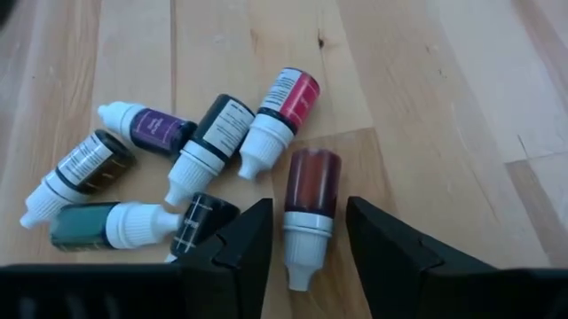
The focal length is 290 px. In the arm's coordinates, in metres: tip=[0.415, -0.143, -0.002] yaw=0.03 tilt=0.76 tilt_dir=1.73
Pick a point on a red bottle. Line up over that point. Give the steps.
Red bottle: at (311, 199)
Going straight down, the gripper lands at: (312, 212)
Error right in the image ~ 0.000 m
Error up in the image ~ 0.002 m
Image right, in the arm's axes = (cos(yaw), sin(yaw)) = (cos(0.03), sin(0.03)) = (1.000, 0.030)
Image up, in the arm's axes = (-sin(yaw), cos(yaw)) = (-0.030, 1.000)
Move = error right * image right + error up * image up = 0.000 * (1.000, 0.030) + 0.002 * (-0.030, 1.000) = (0.000, 0.002) m
Target = tip + move = (0.415, -0.143) + (0.000, 0.002) = (0.415, -0.141) m
Distance to move = sqrt(0.000**2 + 0.002**2) = 0.002 m
Lined up before the move (within 0.02 m)? 0.002 < 0.02, so yes
